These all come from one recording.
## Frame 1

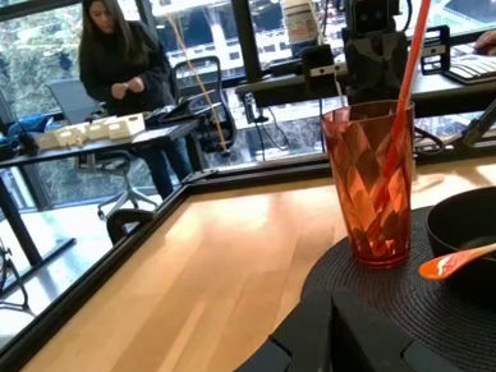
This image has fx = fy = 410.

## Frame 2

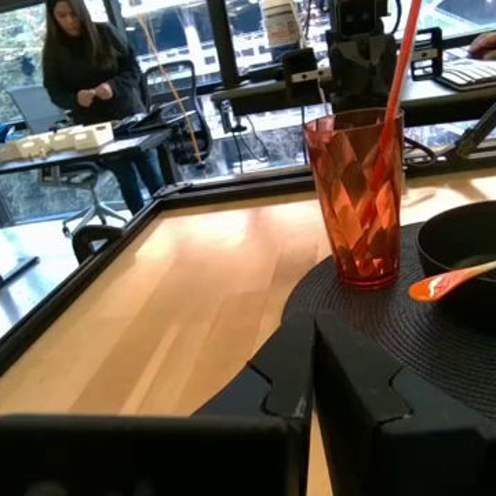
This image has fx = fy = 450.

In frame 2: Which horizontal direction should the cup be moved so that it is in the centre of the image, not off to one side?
left
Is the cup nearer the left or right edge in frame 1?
right
